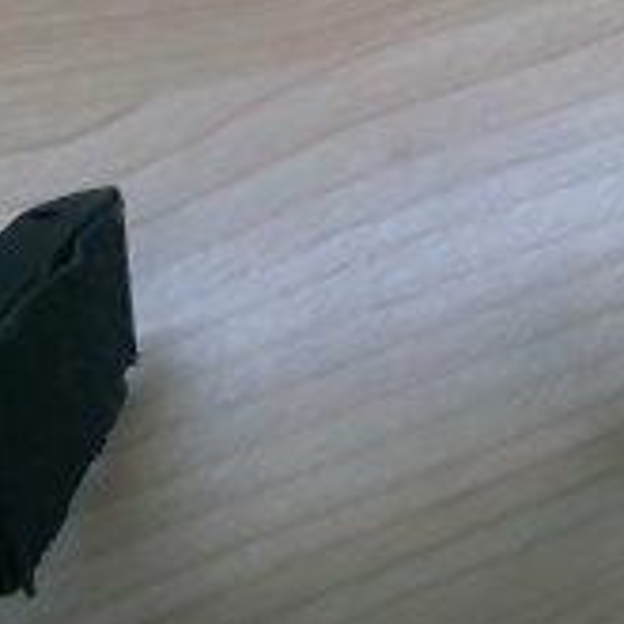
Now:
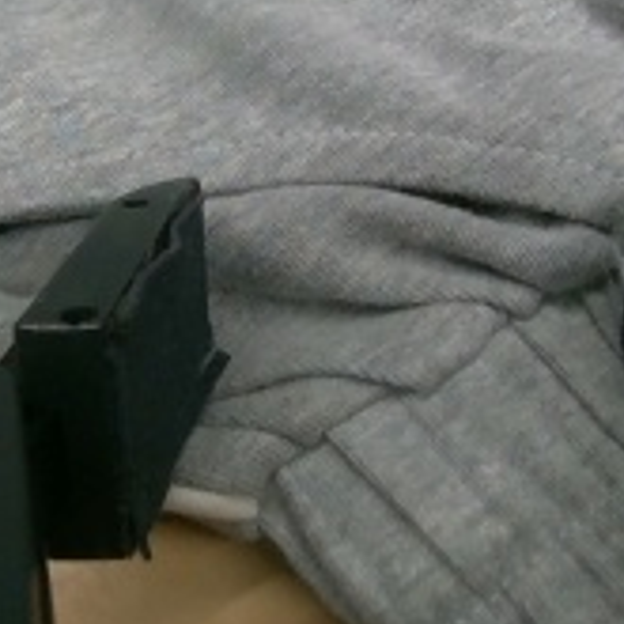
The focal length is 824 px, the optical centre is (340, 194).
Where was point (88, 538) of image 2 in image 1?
on the gripper
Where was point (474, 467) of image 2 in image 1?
out of view
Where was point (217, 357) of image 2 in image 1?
on the gripper
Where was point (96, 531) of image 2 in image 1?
on the gripper
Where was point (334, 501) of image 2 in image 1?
out of view
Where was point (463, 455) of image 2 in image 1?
out of view
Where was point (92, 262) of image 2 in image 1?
on the gripper
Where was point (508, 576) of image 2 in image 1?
out of view
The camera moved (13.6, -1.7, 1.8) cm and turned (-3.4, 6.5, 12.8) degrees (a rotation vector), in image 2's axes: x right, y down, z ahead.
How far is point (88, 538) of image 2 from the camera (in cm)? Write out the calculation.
Same point in image 1: it moves with the camera, so can't triangulate
Depth by eye ≈ 6.8 cm
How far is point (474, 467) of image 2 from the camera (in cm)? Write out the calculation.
Same point in image 1: out of view, so can't triangulate
Depth by eye ≈ 8.7 cm
